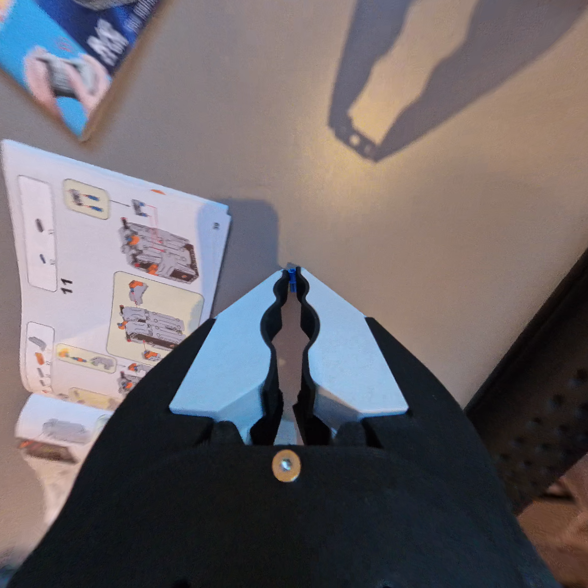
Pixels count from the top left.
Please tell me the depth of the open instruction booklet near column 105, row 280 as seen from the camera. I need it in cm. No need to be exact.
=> 16 centimeters
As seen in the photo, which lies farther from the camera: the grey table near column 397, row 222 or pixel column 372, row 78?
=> The grey table near column 397, row 222
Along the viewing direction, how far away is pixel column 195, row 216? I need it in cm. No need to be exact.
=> 15 centimeters
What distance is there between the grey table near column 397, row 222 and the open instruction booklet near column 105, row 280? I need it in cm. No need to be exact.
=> 19 centimeters
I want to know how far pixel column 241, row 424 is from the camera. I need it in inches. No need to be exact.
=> 3 inches
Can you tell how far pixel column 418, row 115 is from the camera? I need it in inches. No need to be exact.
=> 5 inches
